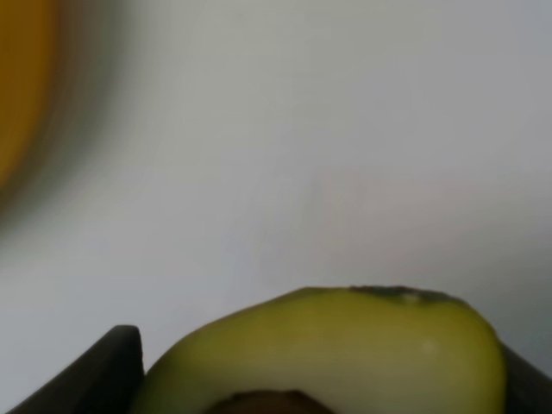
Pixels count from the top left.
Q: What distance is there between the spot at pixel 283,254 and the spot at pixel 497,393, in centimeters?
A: Best guess: 9.1 centimeters.
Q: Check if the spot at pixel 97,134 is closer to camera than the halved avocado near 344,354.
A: No
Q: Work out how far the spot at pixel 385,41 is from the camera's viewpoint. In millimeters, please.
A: Its depth is about 142 millimeters.
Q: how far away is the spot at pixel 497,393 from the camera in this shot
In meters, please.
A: 0.085 meters from the camera.
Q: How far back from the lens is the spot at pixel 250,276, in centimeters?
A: It's about 17.3 centimeters away.
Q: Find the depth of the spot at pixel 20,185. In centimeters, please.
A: It's 17.9 centimeters away.
